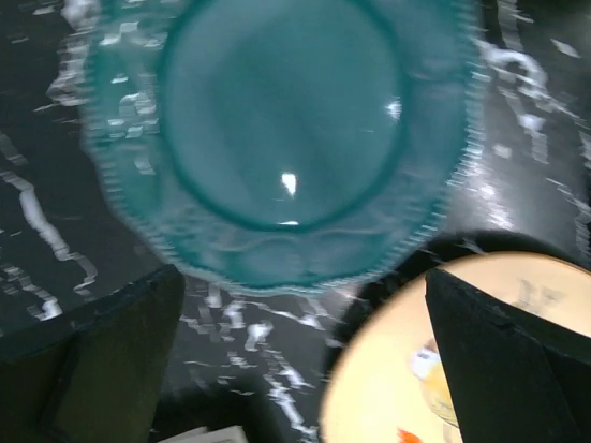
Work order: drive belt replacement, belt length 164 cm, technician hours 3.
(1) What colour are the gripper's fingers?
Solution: The gripper's fingers are black.
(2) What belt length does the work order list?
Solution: 164 cm
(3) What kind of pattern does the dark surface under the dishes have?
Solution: It has pale, irregular veins running across it, like marble.
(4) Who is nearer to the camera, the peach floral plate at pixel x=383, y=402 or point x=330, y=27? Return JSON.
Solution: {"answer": "point x=330, y=27"}
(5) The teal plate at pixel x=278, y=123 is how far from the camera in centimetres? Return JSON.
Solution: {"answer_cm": 22.9}
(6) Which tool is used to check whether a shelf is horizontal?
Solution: A spirit level
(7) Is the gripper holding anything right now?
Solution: No, its fingers are apart with nothing gripped between them.
